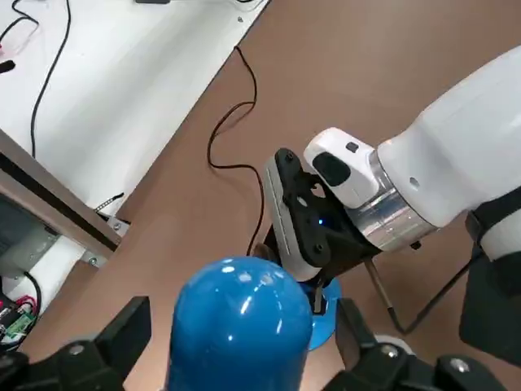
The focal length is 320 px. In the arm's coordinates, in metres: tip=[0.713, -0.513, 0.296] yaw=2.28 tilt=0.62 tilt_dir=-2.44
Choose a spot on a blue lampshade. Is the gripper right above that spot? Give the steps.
Blue lampshade: at (239, 325)
Where the gripper would land: (245, 302)
Offset right in the picture ≈ 0.000 m
Offset up in the picture ≈ -0.015 m
Picture right, in the arm's axes = (cos(yaw), sin(yaw)) = (cos(2.28), sin(2.28)) = (-0.651, 0.759)
Picture up, in the arm's axes = (-sin(yaw), cos(yaw)) = (-0.759, -0.651)
Move = offset right * picture right + offset up * picture up = 0.000 * (-0.651, 0.759) + (-0.015) * (-0.759, -0.651) = (0.011, 0.010) m
New position = tip + move = (0.713, -0.513) + (0.011, 0.010) = (0.724, -0.503) m
Length of the move = sqrt(0.011^2 + 0.010^2) = 0.015 m
Lined up (within 0.02 m)? 0.015 < 0.02, so yes
